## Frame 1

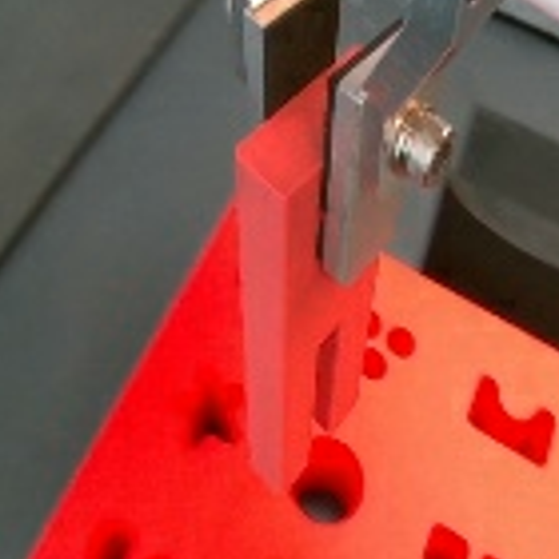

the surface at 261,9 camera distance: 131 millimetres
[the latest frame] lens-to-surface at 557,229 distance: 435 millimetres
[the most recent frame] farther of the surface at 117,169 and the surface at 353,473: the surface at 117,169
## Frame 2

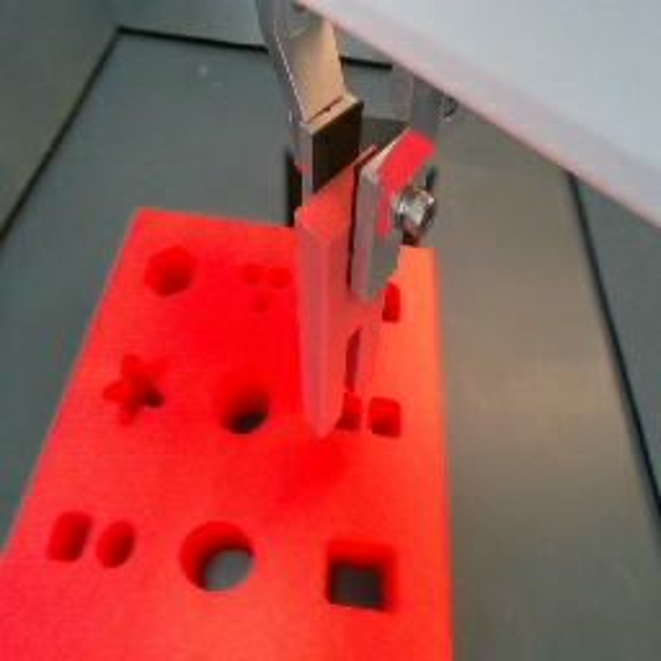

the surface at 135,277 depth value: 279 millimetres
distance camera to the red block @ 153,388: 262 millimetres
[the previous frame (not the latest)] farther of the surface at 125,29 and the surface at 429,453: the surface at 125,29
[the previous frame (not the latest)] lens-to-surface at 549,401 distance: 323 millimetres
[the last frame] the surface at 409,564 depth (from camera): 210 millimetres
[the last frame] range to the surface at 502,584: 253 millimetres
